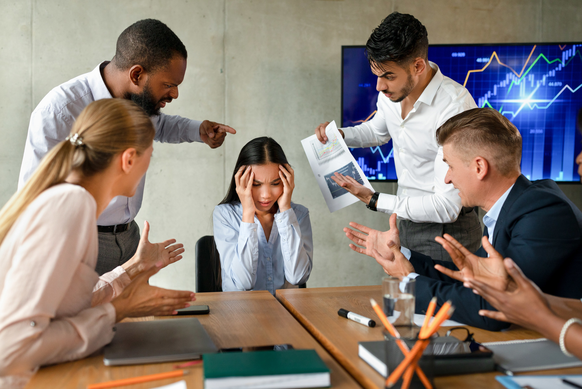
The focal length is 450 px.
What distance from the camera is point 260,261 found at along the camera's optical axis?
90.6 inches

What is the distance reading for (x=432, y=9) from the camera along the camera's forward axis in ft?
11.6

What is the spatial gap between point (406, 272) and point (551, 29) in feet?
10.1

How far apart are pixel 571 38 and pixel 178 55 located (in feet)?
10.5

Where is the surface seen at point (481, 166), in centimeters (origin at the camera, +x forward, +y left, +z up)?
(156, -66, 10)

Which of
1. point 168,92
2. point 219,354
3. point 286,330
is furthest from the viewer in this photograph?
point 168,92

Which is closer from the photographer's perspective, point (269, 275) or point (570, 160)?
point (269, 275)

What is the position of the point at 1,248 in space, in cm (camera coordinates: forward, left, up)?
(105, 68, -13)

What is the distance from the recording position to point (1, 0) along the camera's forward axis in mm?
3199

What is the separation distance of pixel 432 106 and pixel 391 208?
592mm

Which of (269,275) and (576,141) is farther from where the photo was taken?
(576,141)

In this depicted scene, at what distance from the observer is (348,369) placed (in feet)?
3.60

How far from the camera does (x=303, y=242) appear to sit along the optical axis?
2.28 meters

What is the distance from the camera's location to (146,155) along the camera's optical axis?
1339 mm

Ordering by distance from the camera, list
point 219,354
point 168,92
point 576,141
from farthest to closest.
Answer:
point 576,141 → point 168,92 → point 219,354

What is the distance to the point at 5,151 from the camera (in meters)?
3.28

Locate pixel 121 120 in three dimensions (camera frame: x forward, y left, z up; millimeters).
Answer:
(1214, 458, 200)

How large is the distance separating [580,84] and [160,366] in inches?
134

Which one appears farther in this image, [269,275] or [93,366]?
[269,275]

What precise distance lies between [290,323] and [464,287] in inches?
22.4

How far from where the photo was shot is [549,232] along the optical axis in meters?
1.38

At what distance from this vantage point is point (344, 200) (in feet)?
8.14

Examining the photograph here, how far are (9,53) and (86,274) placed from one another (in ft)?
9.37
